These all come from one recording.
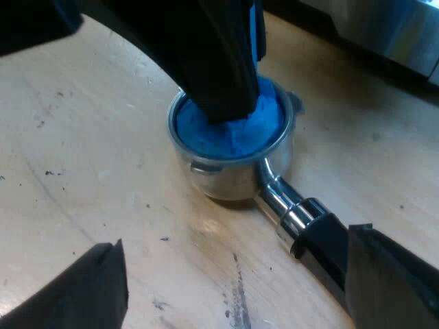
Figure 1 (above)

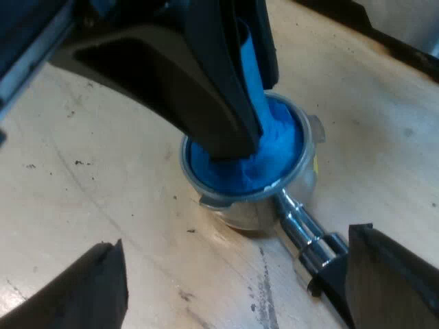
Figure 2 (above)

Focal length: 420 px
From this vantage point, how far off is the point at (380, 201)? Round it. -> 21 centimeters
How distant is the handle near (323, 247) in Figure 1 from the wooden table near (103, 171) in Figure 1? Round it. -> 13 centimeters
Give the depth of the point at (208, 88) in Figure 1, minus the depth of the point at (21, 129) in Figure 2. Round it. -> -10 centimeters
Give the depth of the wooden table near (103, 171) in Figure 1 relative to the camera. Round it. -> 23 centimeters
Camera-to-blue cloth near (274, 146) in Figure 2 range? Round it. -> 18 centimeters
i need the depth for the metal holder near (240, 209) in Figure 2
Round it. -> 18 centimeters
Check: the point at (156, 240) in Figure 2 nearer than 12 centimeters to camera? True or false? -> false
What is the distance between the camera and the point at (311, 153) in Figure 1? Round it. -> 23 centimeters
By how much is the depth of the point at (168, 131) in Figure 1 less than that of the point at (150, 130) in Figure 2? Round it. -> 5 centimeters
